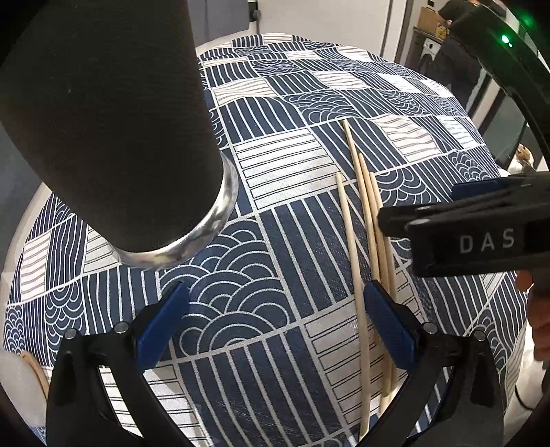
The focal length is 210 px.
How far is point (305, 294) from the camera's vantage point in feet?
0.371

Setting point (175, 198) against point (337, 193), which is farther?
point (337, 193)

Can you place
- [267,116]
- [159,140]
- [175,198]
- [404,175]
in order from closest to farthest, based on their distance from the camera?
[159,140], [175,198], [404,175], [267,116]

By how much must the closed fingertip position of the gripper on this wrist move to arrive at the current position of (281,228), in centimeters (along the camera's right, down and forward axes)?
(0.5, -3.2, 0.3)

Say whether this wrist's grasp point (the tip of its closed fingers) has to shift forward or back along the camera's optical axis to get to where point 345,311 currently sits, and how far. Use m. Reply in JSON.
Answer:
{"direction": "back", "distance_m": 0.023}

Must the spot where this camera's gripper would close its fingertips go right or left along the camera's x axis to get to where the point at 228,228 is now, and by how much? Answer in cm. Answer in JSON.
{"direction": "left", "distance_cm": 2.9}

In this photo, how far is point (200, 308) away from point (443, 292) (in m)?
0.161

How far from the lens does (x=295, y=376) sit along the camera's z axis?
9.0 cm

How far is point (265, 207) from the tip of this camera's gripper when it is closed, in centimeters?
4.8

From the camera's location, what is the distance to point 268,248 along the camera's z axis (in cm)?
12.7

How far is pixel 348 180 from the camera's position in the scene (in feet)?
0.501

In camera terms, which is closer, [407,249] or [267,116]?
[407,249]

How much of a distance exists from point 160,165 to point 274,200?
8.2 cm

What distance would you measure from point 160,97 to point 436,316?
0.190 m

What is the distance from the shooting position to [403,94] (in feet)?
0.819

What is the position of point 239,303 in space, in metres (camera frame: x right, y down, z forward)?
(-0.020, 0.044, 0.111)

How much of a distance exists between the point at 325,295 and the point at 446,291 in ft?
0.306

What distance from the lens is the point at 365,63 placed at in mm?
322

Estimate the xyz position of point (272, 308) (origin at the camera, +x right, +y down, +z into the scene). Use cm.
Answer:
(-0.1, 4.6, 10.9)

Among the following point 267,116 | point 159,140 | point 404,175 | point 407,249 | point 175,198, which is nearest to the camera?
point 159,140

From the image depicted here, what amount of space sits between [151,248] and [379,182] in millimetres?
170

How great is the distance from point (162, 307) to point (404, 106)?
1.145ft

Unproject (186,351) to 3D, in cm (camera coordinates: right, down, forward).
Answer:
(-4.9, 7.1, 9.5)

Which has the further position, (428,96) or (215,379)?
(428,96)

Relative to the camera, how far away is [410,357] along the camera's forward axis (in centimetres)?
5.4

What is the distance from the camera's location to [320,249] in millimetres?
126

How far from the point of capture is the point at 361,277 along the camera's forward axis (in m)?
0.117
